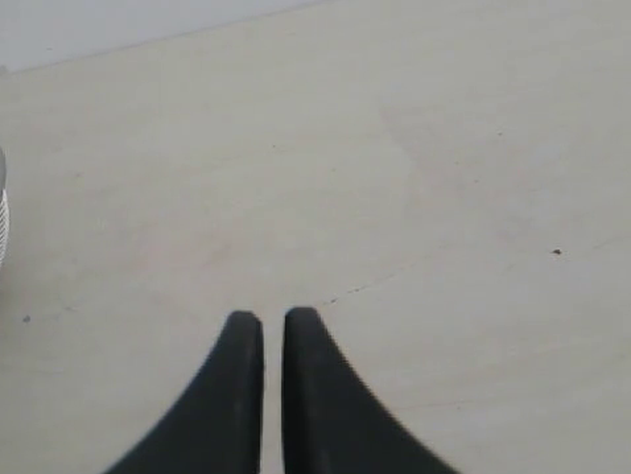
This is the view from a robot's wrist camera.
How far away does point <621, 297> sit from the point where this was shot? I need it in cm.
32.3cm
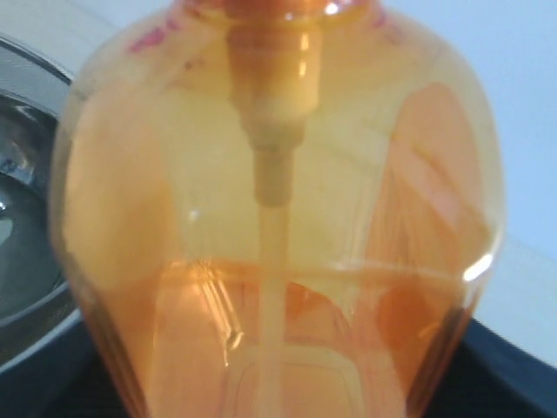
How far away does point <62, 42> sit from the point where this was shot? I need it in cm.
39.2cm
